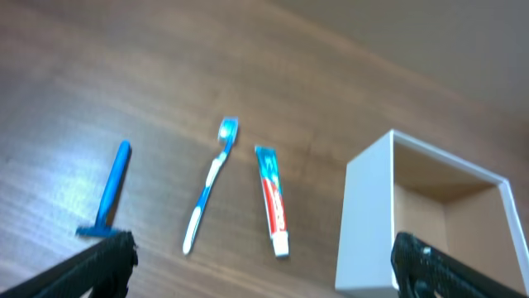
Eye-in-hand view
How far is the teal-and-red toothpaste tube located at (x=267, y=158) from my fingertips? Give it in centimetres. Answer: Around 27.4 centimetres, I'd say.
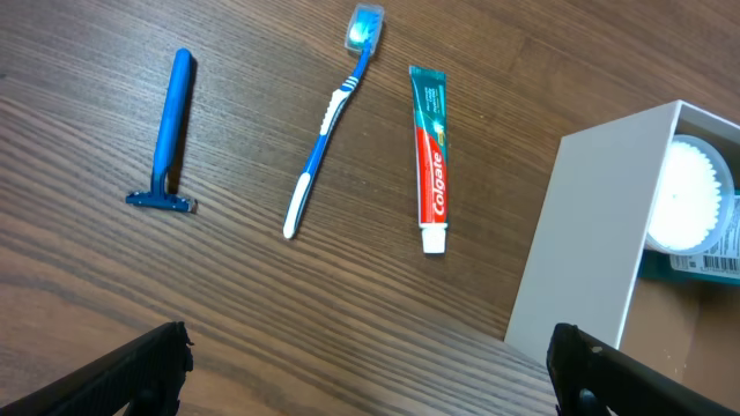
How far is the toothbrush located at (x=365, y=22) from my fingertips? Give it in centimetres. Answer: Around 25.4 centimetres, I'd say.
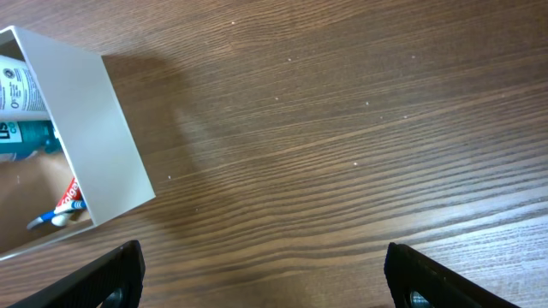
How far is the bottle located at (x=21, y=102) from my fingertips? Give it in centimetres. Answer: Around 26.7 centimetres, I'd say.
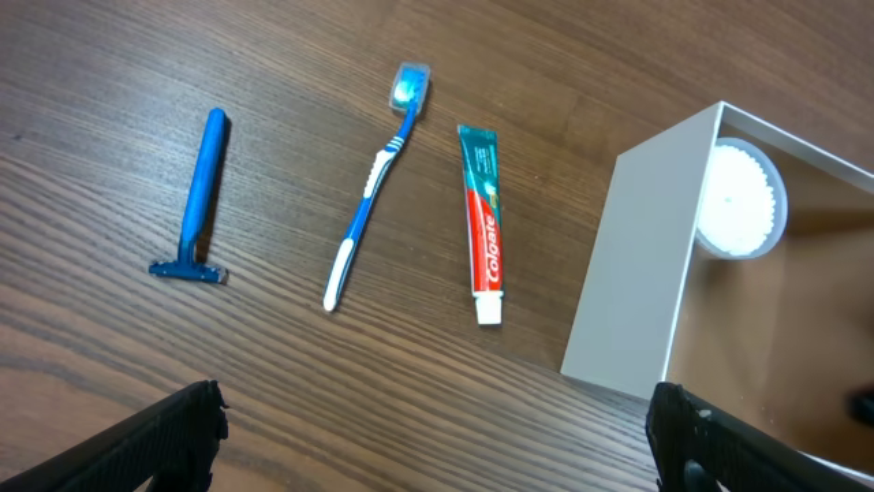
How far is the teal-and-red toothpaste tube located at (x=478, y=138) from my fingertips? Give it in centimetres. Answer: Around 25.8 centimetres, I'd say.
